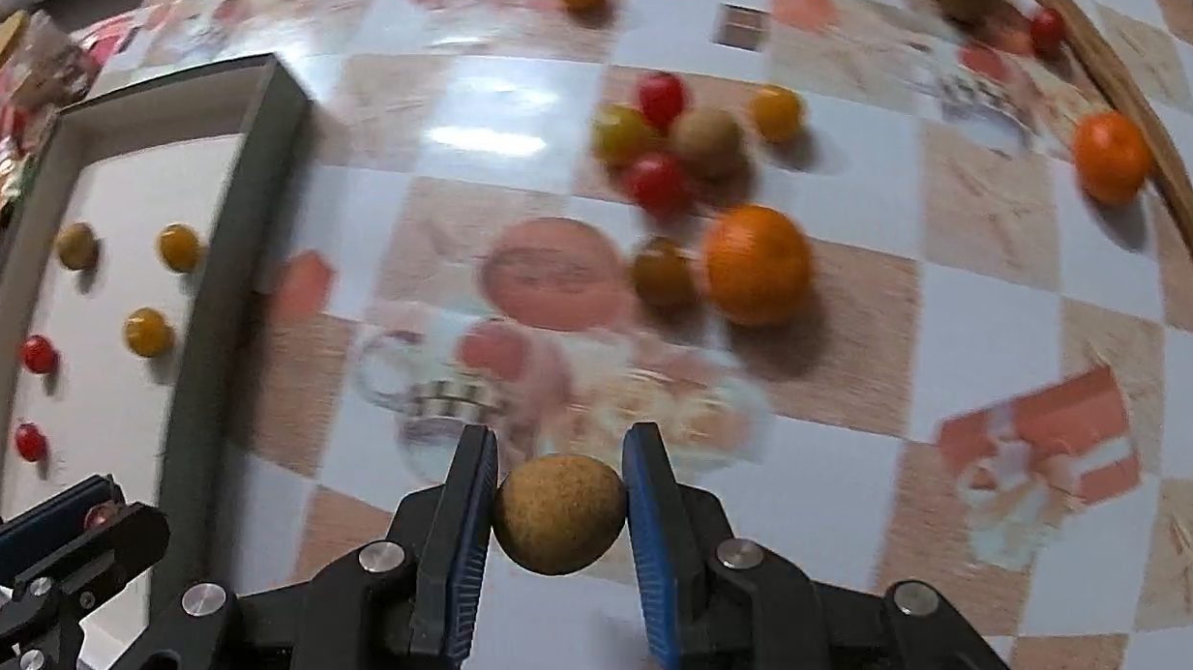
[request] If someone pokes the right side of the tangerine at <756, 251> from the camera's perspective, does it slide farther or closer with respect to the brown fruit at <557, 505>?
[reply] closer
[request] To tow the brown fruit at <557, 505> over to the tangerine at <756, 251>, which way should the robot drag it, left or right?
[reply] right
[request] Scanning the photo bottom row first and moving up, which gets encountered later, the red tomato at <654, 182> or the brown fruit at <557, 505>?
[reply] the red tomato
